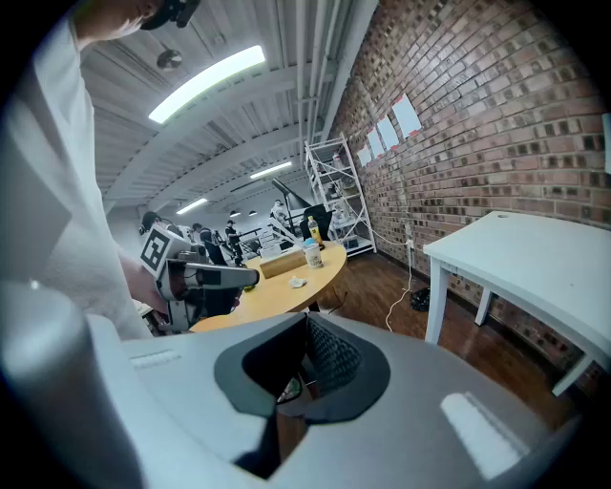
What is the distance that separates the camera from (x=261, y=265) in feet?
2.268

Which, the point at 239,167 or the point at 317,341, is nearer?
the point at 317,341

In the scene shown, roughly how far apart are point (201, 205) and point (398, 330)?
5616 millimetres

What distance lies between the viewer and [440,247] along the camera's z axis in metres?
0.389

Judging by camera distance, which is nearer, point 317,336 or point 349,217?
point 317,336

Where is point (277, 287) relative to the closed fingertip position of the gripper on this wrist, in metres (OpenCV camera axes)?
(-0.117, 0.132, 0.461)

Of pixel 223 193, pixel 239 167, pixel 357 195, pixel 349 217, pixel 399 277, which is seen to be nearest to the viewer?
pixel 399 277

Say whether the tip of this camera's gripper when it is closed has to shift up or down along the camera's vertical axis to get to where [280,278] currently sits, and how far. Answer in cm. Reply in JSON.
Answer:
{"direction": "down", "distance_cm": 11.5}

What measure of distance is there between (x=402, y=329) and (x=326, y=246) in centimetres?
87.0

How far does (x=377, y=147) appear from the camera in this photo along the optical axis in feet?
4.309

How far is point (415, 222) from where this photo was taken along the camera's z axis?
1163mm

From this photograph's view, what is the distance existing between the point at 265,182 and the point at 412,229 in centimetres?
401.6

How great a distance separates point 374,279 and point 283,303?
1.490 meters

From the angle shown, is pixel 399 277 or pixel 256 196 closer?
pixel 399 277

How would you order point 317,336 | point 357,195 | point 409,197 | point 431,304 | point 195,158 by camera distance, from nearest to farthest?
point 317,336 → point 431,304 → point 409,197 → point 357,195 → point 195,158

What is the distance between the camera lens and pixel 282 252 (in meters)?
0.754

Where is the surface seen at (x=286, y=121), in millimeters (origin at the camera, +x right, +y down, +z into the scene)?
(-459, -2666, 2607)

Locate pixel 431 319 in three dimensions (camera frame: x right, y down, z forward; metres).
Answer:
(0.561, 0.350, 0.489)

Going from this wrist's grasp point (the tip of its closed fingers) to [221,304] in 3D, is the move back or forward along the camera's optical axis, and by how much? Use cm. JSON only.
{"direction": "forward", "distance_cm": 10.3}

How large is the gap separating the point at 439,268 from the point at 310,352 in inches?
22.29

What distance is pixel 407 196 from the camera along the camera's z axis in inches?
46.24

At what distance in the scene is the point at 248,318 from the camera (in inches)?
16.06

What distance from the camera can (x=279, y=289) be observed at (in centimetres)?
54.7

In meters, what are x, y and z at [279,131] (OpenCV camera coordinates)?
(-0.661, -2.589, 2.824)

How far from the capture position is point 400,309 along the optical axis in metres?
1.057

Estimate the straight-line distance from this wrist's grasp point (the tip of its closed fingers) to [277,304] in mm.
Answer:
383

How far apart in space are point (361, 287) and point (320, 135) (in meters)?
3.391
